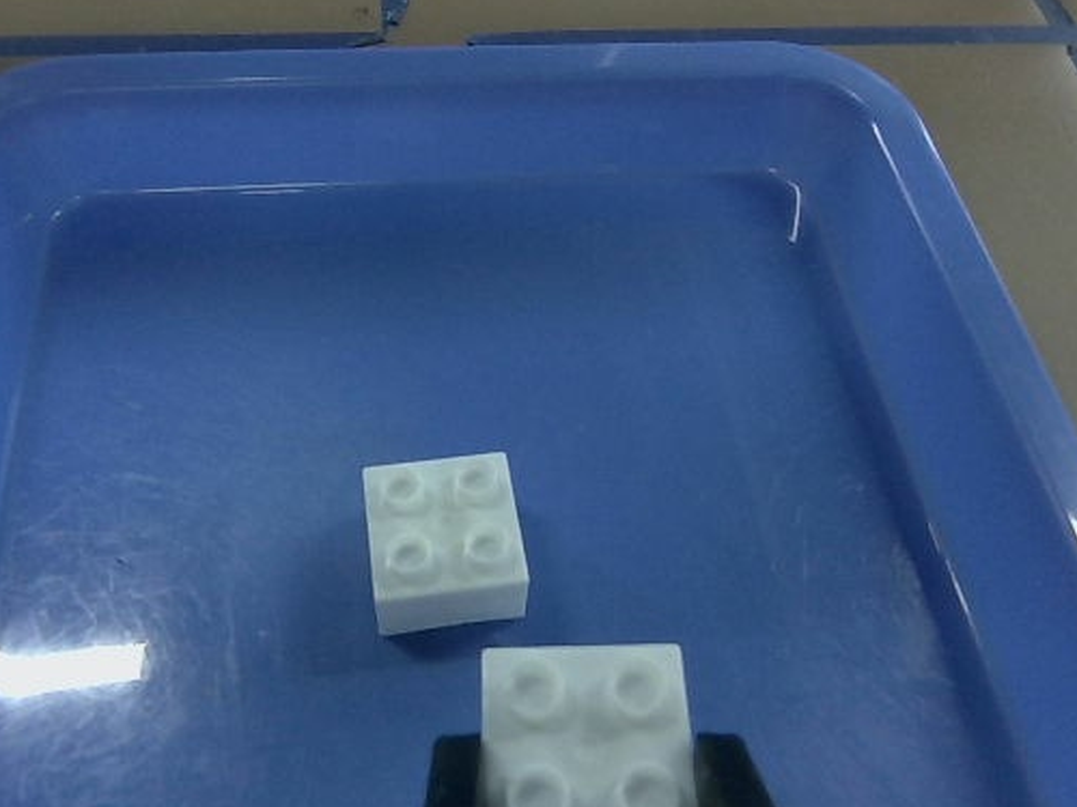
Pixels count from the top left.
Q: The white block at 446,543 is the target. Which way does the tray at 679,276 have to move in the image to reach it, right or left?
A: Left.
Q: Based on the image, is the white block at 446,543 more than 20 millimetres across? Yes or no?
A: Yes.
Q: If the robot picked up the tray at 679,276 and carried it over to the white block at 446,543, would it move up or down in the image?
A: Down.
